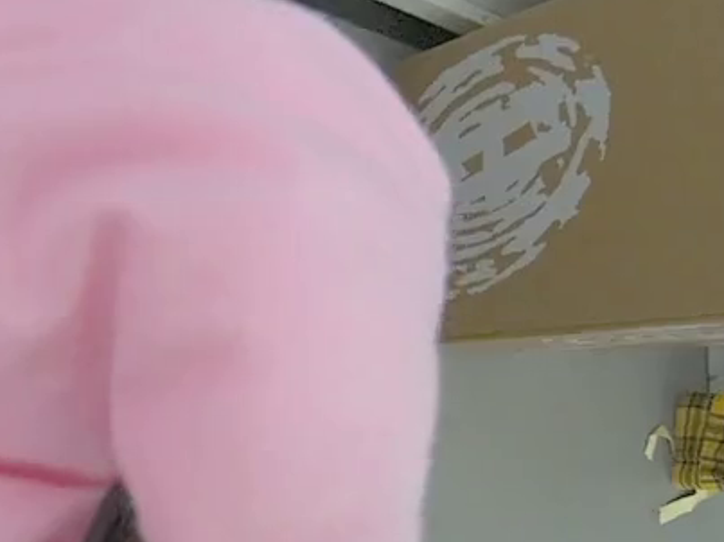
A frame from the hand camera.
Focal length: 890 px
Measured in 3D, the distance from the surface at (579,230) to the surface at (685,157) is 2.7 in.
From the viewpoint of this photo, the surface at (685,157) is 21.9 in away.
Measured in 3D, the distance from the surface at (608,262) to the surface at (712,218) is 2.3 in.
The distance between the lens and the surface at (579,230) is 22.8 in.
